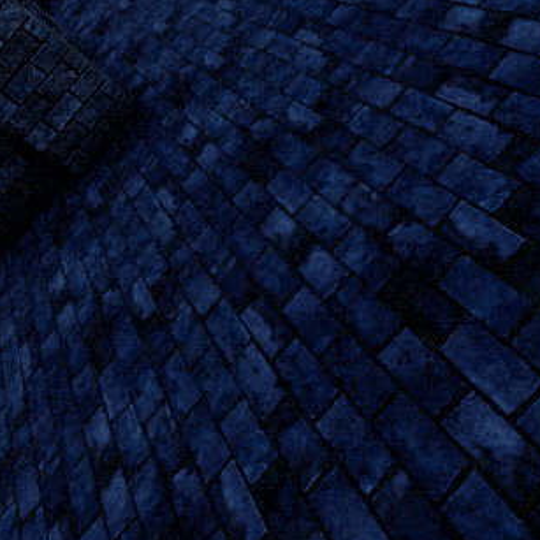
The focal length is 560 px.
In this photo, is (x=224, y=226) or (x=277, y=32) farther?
(x=277, y=32)

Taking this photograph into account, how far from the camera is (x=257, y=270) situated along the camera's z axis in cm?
302

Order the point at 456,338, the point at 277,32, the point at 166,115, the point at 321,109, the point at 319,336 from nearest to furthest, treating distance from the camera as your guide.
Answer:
the point at 456,338, the point at 319,336, the point at 321,109, the point at 277,32, the point at 166,115

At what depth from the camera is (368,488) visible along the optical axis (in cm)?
215

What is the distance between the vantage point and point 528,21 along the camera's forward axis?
258cm

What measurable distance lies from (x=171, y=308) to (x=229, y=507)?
3.93ft

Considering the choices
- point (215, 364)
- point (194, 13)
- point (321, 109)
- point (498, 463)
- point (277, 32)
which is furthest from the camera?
point (194, 13)

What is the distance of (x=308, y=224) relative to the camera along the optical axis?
2.93 m

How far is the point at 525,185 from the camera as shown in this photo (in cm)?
224

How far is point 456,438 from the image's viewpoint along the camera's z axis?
202cm

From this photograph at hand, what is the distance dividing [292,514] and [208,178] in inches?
84.3

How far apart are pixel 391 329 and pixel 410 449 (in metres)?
0.47

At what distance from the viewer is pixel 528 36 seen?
254cm

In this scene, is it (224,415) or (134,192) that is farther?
(134,192)

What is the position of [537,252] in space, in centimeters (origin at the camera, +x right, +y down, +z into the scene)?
(100, -8, 210)

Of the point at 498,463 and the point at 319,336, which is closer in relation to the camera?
the point at 498,463

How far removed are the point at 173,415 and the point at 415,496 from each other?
1.33 metres

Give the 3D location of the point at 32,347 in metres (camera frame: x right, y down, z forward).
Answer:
(-1.68, 0.52, 4.13)

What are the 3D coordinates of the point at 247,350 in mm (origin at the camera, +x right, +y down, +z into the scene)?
(-108, 373, 2815)

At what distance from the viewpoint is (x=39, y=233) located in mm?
4975

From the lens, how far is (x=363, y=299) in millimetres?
2510

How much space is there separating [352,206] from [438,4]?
135cm

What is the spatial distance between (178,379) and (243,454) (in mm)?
633
